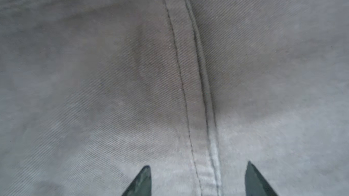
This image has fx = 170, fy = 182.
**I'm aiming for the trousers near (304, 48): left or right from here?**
Right, as far as I can tell.

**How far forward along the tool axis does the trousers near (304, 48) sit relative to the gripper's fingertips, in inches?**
Looks like 1.9 inches.

